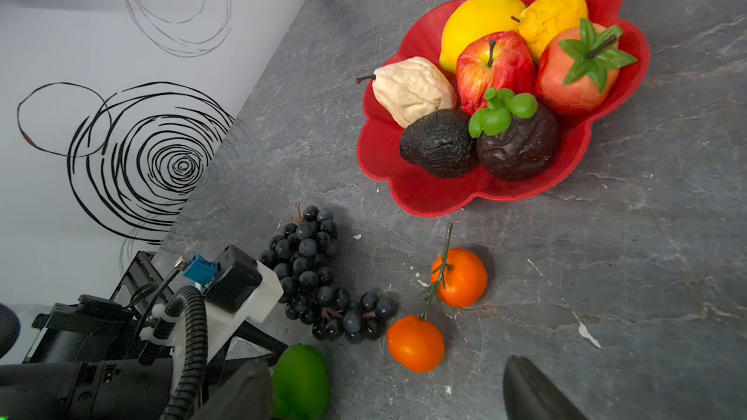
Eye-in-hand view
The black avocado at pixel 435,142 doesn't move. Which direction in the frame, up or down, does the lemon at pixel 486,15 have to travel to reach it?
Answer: down
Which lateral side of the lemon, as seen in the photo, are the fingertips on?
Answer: left
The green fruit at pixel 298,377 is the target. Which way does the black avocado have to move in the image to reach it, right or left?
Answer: left
